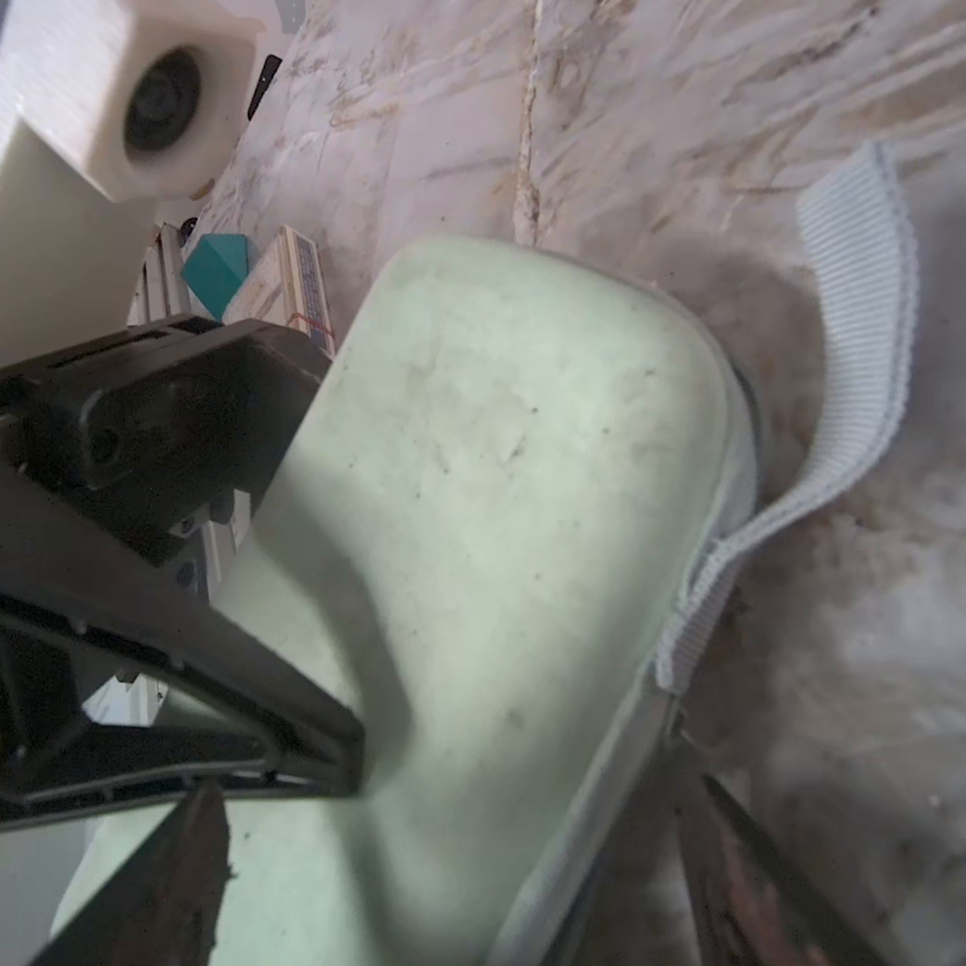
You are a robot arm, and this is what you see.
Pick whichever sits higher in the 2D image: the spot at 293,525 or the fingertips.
The spot at 293,525.

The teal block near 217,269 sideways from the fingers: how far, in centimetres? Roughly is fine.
Left by 14 centimetres.

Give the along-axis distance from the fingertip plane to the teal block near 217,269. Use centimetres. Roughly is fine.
30 centimetres.

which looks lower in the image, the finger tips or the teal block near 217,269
The finger tips.

